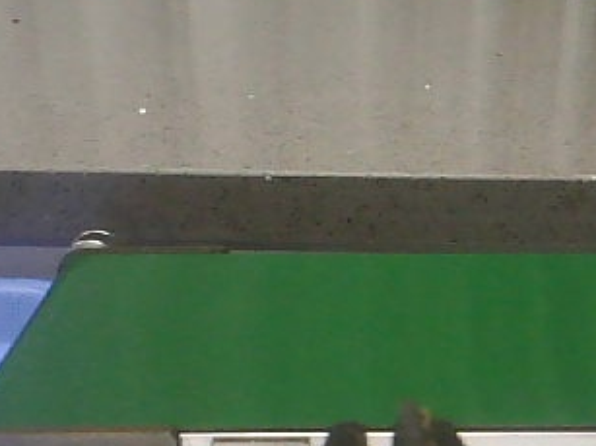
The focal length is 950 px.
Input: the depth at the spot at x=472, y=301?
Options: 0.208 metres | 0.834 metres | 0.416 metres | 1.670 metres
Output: 0.416 metres
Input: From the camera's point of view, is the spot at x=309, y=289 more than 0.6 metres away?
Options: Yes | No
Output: No
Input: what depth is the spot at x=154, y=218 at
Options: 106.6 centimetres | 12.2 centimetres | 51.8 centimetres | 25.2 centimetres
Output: 51.8 centimetres
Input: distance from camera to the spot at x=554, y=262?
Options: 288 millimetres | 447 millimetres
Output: 447 millimetres
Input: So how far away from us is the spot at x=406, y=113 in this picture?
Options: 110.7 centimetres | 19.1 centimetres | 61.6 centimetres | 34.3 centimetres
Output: 61.6 centimetres
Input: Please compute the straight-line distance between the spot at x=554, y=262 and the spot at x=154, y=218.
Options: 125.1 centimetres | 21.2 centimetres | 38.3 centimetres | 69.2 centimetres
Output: 21.2 centimetres
